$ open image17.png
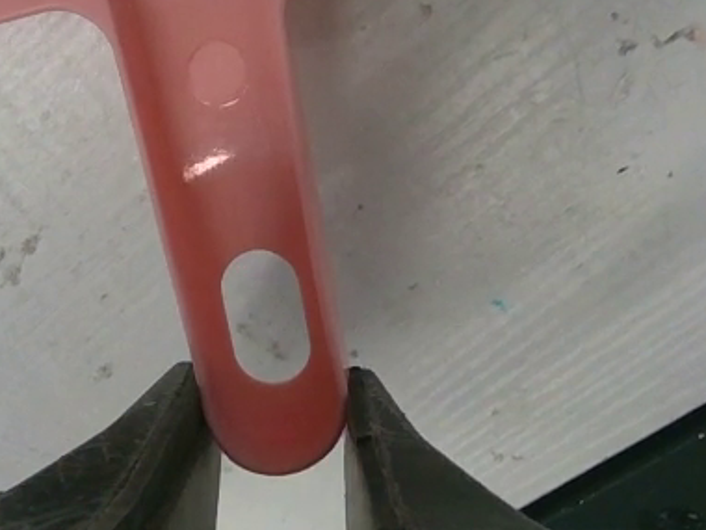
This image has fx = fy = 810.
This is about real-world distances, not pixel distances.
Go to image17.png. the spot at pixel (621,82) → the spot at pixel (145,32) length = 3.6 in
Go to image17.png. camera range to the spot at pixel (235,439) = 5.2 in
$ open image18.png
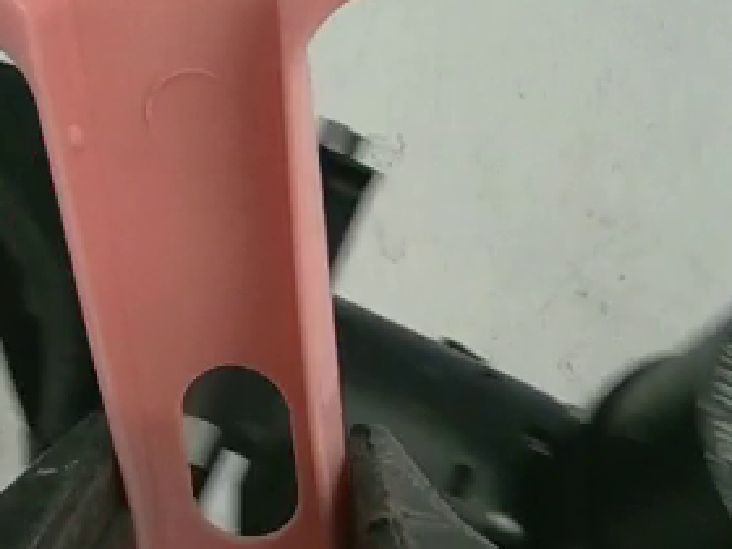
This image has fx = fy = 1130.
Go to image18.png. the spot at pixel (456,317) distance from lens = 24.4 in
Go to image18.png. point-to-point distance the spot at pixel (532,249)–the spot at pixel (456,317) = 3.1 in
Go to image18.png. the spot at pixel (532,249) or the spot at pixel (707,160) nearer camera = the spot at pixel (532,249)
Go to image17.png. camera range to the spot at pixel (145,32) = 4.8 in
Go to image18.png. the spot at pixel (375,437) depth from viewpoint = 5.2 in
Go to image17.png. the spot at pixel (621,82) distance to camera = 6.3 in
